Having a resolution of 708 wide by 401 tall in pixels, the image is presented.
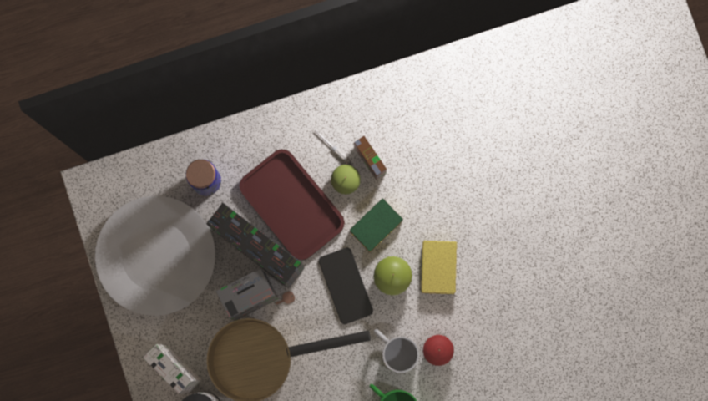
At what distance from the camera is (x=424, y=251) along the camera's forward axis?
311.0 cm

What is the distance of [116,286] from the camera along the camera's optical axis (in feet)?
10.225

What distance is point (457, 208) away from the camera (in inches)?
124.02

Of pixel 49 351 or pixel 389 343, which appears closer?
pixel 389 343

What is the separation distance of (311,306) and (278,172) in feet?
0.953

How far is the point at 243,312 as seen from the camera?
9.753 feet

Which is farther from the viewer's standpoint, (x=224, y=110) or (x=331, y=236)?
(x=224, y=110)

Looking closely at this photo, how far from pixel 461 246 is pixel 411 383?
1.003 ft

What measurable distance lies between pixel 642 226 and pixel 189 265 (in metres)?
0.957

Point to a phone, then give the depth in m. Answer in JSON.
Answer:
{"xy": [346, 286], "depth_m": 3.124}

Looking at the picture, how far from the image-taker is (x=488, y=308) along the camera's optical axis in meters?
3.127

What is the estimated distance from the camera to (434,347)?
3.060 m

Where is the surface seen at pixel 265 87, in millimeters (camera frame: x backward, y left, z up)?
(-3553, 210, 270)

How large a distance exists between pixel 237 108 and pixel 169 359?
938mm

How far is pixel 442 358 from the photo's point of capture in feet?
10.040

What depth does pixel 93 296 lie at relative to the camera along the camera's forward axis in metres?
3.969

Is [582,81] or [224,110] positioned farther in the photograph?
[224,110]

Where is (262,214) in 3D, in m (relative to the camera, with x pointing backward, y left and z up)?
(-3.130, 0.192, -0.029)
